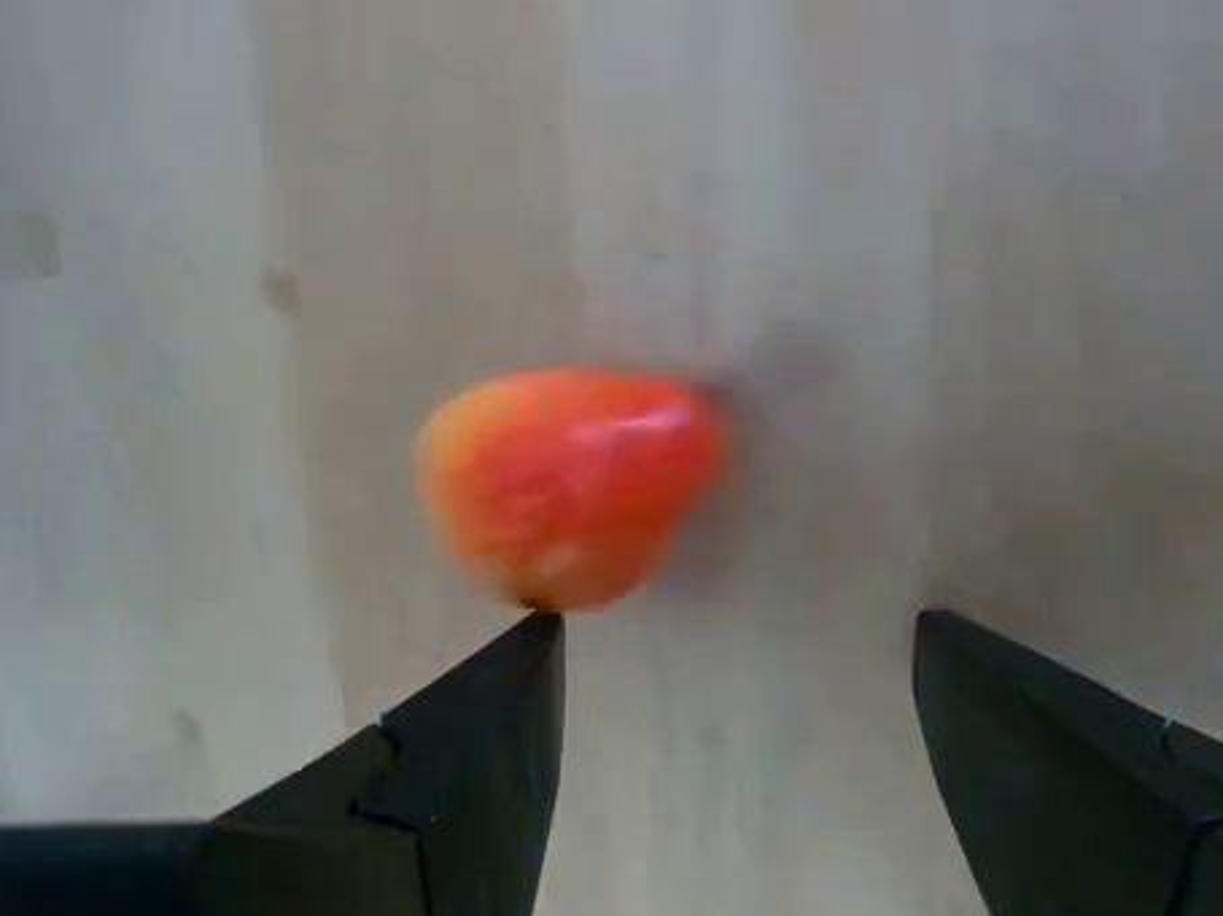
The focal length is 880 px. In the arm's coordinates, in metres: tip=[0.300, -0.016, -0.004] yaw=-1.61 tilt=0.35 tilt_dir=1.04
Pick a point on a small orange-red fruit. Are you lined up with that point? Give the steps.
Small orange-red fruit: at (569, 486)
Spot straight below the gripper: (751, 613)
Error right in the picture ~ -0.017 m
Error up in the picture ~ 0.021 m
Picture right, in the arm's axes = (cos(yaw), sin(yaw)) = (cos(-1.61), sin(-1.61)) = (-0.039, -0.999)
Picture up, in the arm's axes = (-sin(yaw), cos(yaw)) = (0.999, -0.039)
Move = error right * picture right + error up * picture up = -0.017 * (-0.039, -0.999) + 0.021 * (0.999, -0.039) = (0.022, 0.016) m
New position = tip + move = (0.300, -0.016) + (0.022, 0.016) = (0.322, 0.000) m
Distance to move = sqrt(0.022**2 + 0.016**2) = 0.027 m
Lined up (within 0.02 m)? 0.027 >= 0.02, so no
